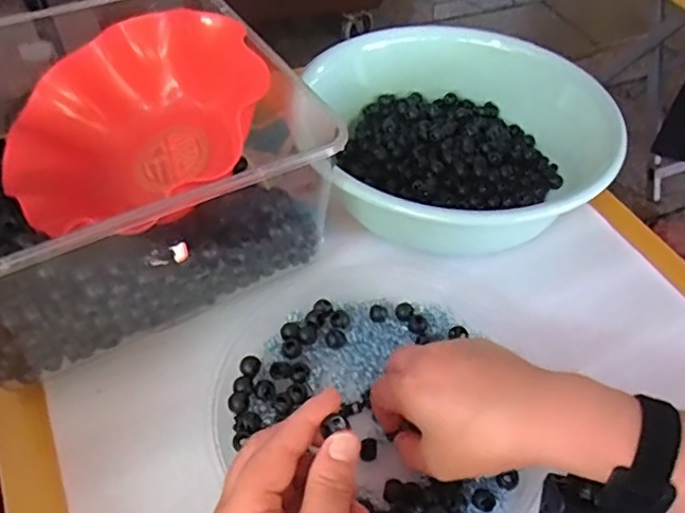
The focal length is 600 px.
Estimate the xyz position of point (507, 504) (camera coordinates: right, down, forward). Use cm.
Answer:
(11.0, 16.5, 39.0)

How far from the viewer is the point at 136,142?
0.591 metres

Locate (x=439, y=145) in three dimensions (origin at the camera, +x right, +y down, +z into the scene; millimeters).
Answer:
(101, -113, 612)

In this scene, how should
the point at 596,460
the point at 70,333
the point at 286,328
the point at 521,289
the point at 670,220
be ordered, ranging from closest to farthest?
1. the point at 596,460
2. the point at 70,333
3. the point at 286,328
4. the point at 521,289
5. the point at 670,220

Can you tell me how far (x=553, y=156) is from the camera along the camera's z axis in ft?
2.068

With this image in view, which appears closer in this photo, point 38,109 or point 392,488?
point 392,488

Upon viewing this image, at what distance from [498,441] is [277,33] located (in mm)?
1558

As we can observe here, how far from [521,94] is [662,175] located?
0.900 metres

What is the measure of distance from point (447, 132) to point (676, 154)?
0.902 meters

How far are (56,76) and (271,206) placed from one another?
9.39 inches

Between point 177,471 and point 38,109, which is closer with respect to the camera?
point 177,471

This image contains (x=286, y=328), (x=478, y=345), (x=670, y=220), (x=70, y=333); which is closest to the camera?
(x=478, y=345)

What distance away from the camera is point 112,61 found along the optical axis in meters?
0.592

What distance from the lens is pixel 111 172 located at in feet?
1.895

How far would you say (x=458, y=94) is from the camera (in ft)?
2.281

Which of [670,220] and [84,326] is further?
[670,220]

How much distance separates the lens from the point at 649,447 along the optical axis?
317mm

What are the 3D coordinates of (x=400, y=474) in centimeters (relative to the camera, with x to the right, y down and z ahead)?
(4.1, 14.9, 40.8)

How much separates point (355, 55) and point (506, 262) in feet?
0.809

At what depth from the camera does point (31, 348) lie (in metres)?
0.432

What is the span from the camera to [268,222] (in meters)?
0.503

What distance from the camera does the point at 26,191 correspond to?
539 mm

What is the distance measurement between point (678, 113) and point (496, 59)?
0.777m
